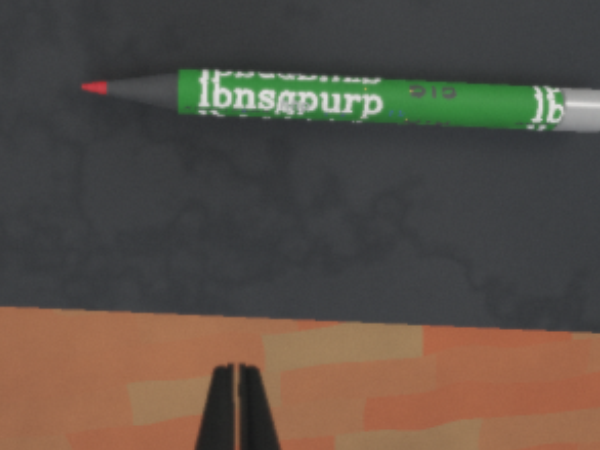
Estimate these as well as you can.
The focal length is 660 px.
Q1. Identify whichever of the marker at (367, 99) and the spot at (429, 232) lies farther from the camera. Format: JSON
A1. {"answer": "spot at (429, 232)"}

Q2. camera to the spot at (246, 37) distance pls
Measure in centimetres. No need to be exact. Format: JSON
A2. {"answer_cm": 18}

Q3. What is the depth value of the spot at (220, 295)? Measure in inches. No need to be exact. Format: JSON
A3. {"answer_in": 9}

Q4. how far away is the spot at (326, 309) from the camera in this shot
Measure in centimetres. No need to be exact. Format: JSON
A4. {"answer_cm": 22}

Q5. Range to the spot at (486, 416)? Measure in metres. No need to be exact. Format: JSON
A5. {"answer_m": 0.25}

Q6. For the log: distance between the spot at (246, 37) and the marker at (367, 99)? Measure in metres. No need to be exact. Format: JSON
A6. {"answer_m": 0.04}

